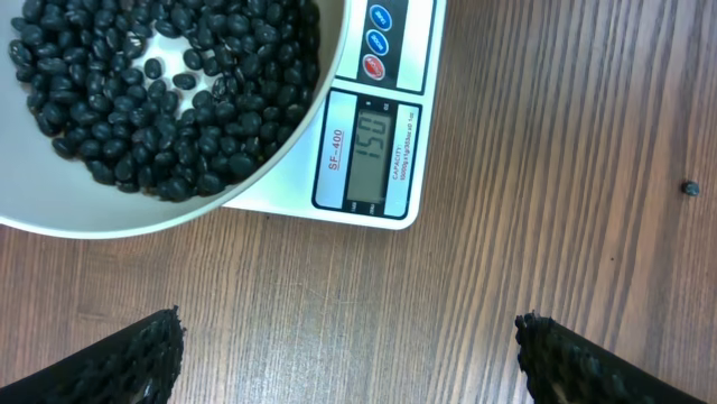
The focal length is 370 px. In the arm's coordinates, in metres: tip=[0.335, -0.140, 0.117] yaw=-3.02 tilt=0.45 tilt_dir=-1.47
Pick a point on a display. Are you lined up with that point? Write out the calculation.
Display: pixel (372, 144)
Where the gripper would land: (356, 258)
Error right in the image ≈ 0.008 m
Error up in the image ≈ 0.067 m
Image right, in the arm's axes = (cos(yaw), sin(yaw)) = (cos(-3.02), sin(-3.02)) = (-0.993, -0.121)
Image up, in the arm's axes = (-sin(yaw), cos(yaw)) = (0.121, -0.993)
Move = error right × image right + error up × image up = 0.008 × (-0.993, -0.121) + 0.067 × (0.121, -0.993) = (0.000, -0.067) m
Target = tip + move = (0.335, -0.140) + (0.000, -0.067) = (0.335, -0.207) m
Length of the move = √(0.000² + (-0.067)²) = 0.067 m
Lined up (within 0.02 m)? 0.067 ≥ 0.02, so no
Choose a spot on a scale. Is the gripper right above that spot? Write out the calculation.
Scale: pixel (347, 177)
Where the gripper would land: (356, 258)
Error right in the image ≈ -0.005 m
Error up in the image ≈ 0.047 m
Image right, in the arm's axes = (cos(yaw), sin(yaw)) = (cos(-3.02), sin(-3.02)) = (-0.993, -0.121)
Image up, in the arm's axes = (-sin(yaw), cos(yaw)) = (0.121, -0.993)
Move = error right × image right + error up × image up = -0.005 × (-0.993, -0.121) + 0.047 × (0.121, -0.993) = (0.011, -0.046) m
Target = tip + move = (0.335, -0.140) + (0.011, -0.046) = (0.346, -0.186) m
Length of the move = √(0.011² + (-0.046)²) = 0.047 m
Lined up (within 0.02 m)? 0.047 ≥ 0.02, so no
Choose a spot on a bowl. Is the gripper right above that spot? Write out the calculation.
Bowl: pixel (56, 203)
Where the gripper would land: (356, 258)
Error right in the image ≈ -0.114 m
Error up in the image ≈ 0.033 m
Image right, in the arm's axes = (cos(yaw), sin(yaw)) = (cos(-3.02), sin(-3.02)) = (-0.993, -0.121)
Image up, in the arm's axes = (-sin(yaw), cos(yaw)) = (0.121, -0.993)
Move = error right × image right + error up × image up = -0.114 × (-0.993, -0.121) + 0.033 × (0.121, -0.993) = (0.117, -0.019) m
Target = tip + move = (0.335, -0.140) + (0.117, -0.019) = (0.452, -0.159) m
Length of the move = √(0.117² + (-0.019)²) = 0.119 m
Lined up (within 0.02 m)? 0.119 ≥ 0.02, so no
